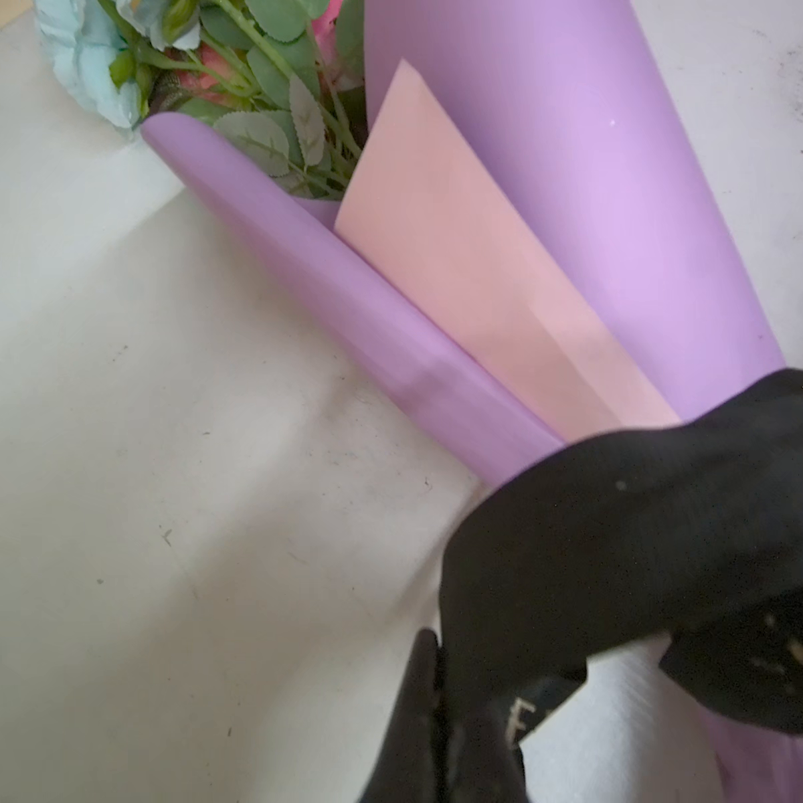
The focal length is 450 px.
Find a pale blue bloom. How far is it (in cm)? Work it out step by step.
Position in the image: (81, 37)
Edges: (56, 76), (125, 43)
Size in the image = sqrt((125 - 56)^2 + (76 - 43)^2) = 76 px
True size ≈ 3.4 cm
Depth = focal length * true size / size in the image = 450 * 3.4 / 76 = 20.1 cm
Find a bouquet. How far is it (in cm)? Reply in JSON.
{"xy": [563, 319], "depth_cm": 10.6}
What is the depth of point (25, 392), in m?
0.205
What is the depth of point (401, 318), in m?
0.129
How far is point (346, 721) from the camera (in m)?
0.162
